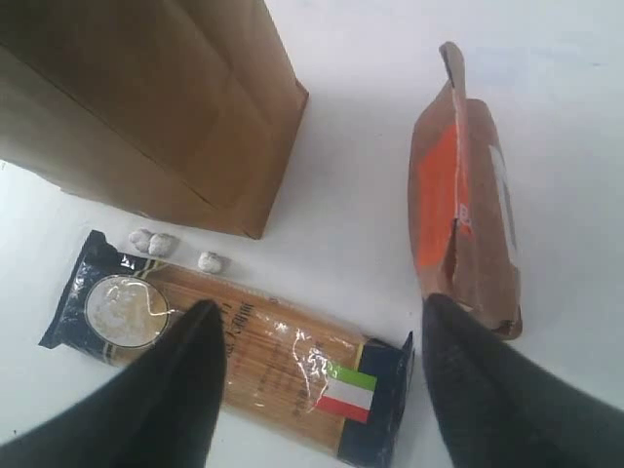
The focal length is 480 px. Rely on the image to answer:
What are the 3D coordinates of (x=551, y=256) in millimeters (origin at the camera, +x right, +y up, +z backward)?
(174, -32, -351)

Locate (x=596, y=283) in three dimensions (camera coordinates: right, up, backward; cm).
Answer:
(19.9, -4.9, -34.0)

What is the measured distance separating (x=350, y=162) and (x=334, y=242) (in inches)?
2.83

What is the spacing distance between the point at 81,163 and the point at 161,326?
0.140 metres

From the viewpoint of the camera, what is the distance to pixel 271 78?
13.68 inches

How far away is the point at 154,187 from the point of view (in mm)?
316

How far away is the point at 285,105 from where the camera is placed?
38.4 centimetres

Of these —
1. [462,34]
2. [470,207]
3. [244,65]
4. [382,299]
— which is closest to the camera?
[470,207]

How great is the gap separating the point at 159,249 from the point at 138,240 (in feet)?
0.076

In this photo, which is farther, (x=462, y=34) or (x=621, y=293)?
(x=462, y=34)

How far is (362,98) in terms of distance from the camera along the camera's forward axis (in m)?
0.428

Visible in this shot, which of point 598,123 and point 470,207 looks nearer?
point 470,207

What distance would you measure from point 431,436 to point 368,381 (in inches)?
2.28

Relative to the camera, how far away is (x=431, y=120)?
0.889ft

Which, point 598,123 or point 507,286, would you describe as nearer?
point 507,286

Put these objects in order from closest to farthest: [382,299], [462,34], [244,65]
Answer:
1. [244,65]
2. [382,299]
3. [462,34]

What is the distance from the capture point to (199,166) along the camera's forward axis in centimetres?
29.5

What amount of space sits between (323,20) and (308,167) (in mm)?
156

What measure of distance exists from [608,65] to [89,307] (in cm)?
46.3

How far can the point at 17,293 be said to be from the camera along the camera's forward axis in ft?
1.407

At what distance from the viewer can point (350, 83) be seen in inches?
17.19

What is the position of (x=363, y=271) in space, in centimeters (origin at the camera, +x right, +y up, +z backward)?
(4.0, -4.6, -37.3)

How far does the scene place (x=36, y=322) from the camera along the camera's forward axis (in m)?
0.416
